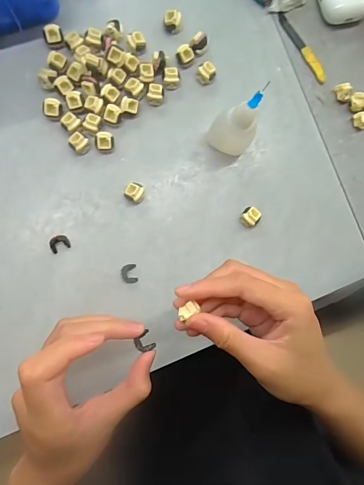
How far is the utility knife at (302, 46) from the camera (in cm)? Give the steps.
Opposite edges: (279, 12), (325, 82)
Physical span across the line of sight ~ 7.9 cm
Span in the image = sqrt((325 - 279)**2 + (82 - 12)**2) = 84 px
Focal length ~ 340 px
Depth = focal length * physical span / span in the image = 340 * 7.9 / 84 = 32.0 cm
